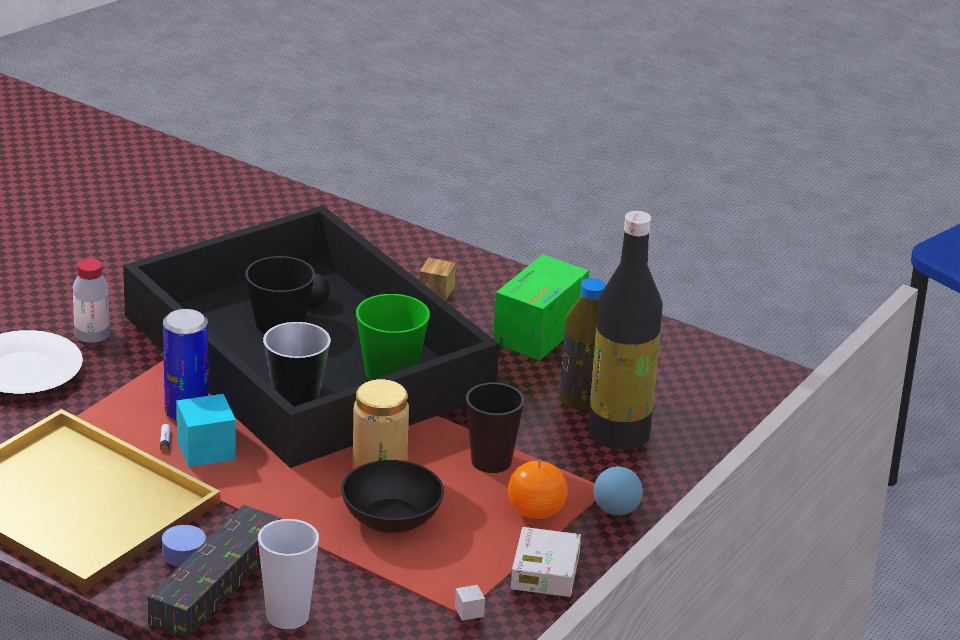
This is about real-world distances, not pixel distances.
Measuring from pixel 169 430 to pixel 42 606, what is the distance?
1115 millimetres

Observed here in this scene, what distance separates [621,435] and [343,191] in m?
2.266

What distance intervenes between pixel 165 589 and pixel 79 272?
1.925 feet

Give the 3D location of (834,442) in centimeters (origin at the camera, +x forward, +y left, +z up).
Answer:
(315.8, -42.3, -14.6)

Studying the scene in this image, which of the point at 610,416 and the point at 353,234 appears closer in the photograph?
the point at 610,416

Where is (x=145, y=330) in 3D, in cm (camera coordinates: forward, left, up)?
(335.9, 42.4, -1.3)

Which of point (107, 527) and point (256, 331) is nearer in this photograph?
point (107, 527)

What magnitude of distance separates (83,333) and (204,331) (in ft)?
0.864

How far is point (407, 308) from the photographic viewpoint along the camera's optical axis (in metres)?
3.300

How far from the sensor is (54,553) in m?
2.966

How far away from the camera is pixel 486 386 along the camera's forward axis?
313.6 cm

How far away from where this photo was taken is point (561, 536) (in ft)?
9.805

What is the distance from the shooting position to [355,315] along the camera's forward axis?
134.57 inches

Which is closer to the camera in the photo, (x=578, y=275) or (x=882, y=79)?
(x=578, y=275)

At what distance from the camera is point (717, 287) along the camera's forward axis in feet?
16.784

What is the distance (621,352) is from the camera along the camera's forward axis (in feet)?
10.249

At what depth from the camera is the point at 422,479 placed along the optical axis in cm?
307.2
